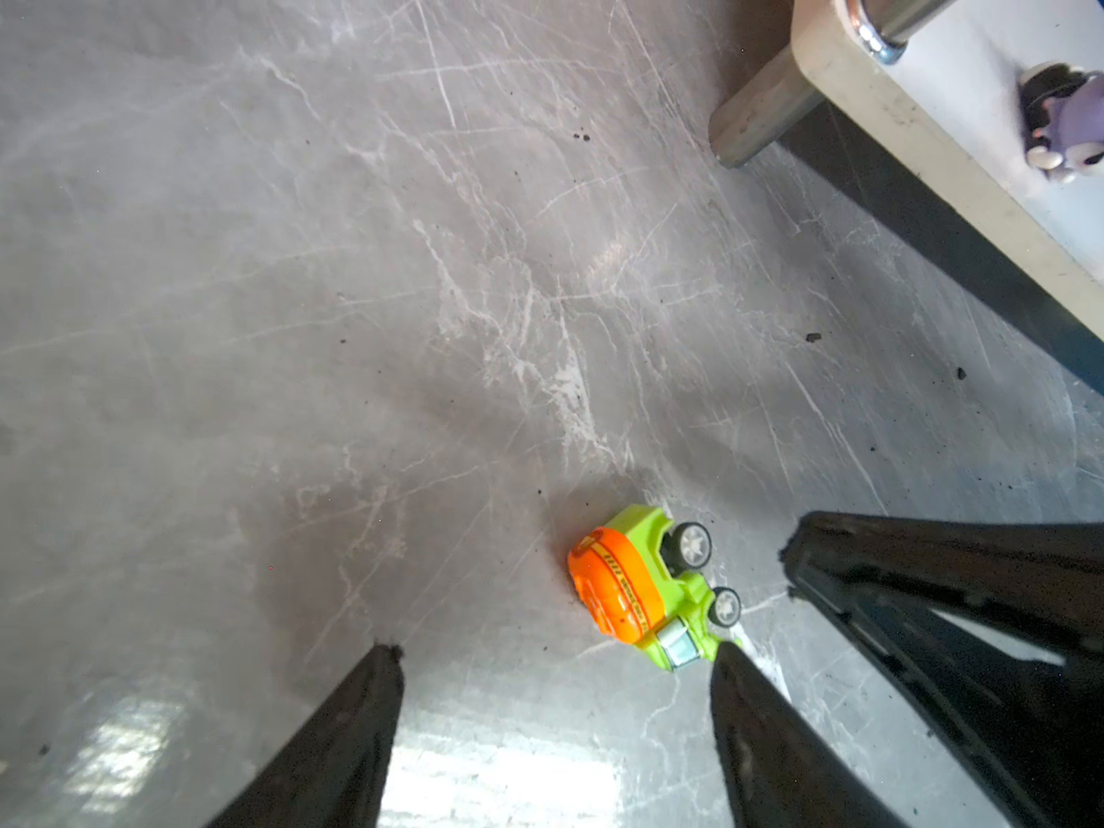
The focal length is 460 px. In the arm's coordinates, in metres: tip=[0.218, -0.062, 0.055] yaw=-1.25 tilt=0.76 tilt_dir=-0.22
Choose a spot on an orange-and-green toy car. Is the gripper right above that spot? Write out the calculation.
Orange-and-green toy car: at (648, 596)
Spot straight below the gripper: (478, 615)
Error right in the image ≈ 0.043 m
Error up in the image ≈ 0.006 m
Image right, in the arm's axes = (cos(yaw), sin(yaw)) = (cos(-1.25), sin(-1.25)) = (0.315, -0.949)
Image up, in the arm's axes = (-sin(yaw), cos(yaw)) = (0.949, 0.315)
Move = error right × image right + error up × image up = 0.043 × (0.315, -0.949) + 0.006 × (0.949, 0.315) = (0.019, -0.039) m
Target = tip + move = (0.218, -0.062) + (0.019, -0.039) = (0.237, -0.101) m
Length of the move = √(0.019² + (-0.039)²) = 0.043 m
Lined up (within 0.02 m)? 0.043 ≥ 0.02, so no
